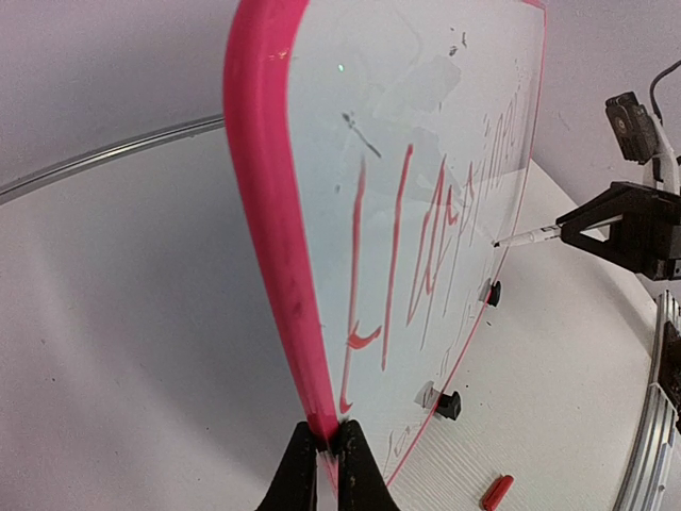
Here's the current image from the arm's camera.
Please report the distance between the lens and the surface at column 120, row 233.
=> Approximately 0.311 m.
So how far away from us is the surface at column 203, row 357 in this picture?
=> About 0.272 m from the camera.
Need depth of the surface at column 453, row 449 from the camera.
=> I'd say 0.282 m.
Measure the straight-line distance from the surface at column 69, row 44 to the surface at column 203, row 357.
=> Best guess: 0.337 m.
